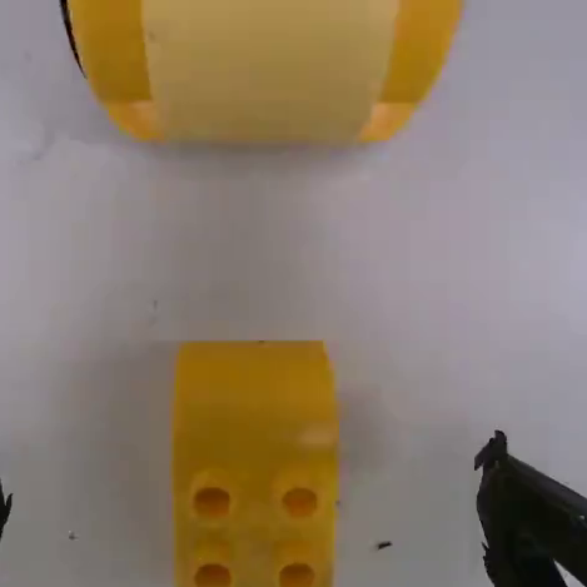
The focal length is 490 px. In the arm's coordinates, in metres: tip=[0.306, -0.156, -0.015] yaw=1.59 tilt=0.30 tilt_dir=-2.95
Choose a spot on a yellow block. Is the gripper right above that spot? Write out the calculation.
Yellow block: at (254, 432)
Where the gripper would land: (242, 482)
Error right in the picture ≈ 0.002 m
Error up in the picture ≈ 0.015 m
Picture right, in the arm's axes = (cos(yaw), sin(yaw)) = (cos(1.59), sin(1.59)) = (-0.019, 1.000)
Picture up, in the arm's axes = (-sin(yaw), cos(yaw)) = (-1.000, -0.019)
Move = error right × picture right + error up × picture up = 0.002 × (-0.019, 1.000) + 0.015 × (-1.000, -0.019) = (-0.015, 0.002) m
Goal = tip + move = (0.306, -0.156) + (-0.015, 0.002) = (0.291, -0.154) m
Length of the move = √((-0.015)² + 0.002²) = 0.015 m
Lined up (within 0.02 m)? 0.015 < 0.02, so yes
